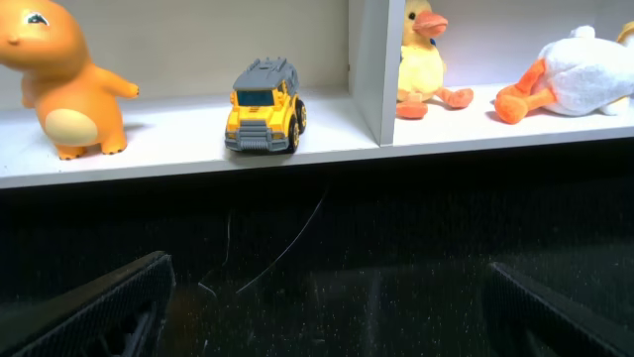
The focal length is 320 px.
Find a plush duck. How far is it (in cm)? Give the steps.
Position in the image: (578, 82)
Edge pixels: (562, 40), (568, 115)
Size in the image = sqrt((568 - 562)^2 + (115 - 40)^2) = 75 px
True size ≈ 7.4 cm
Distance from the camera = focal length * true size / size in the image = 320 * 7.4 / 75 = 31.6 cm
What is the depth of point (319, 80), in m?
0.46
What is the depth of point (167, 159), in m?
0.30
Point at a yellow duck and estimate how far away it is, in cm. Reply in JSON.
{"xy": [423, 67], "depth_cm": 34.6}
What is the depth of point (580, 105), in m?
0.32
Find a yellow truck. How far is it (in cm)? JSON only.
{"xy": [267, 115], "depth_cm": 26.8}
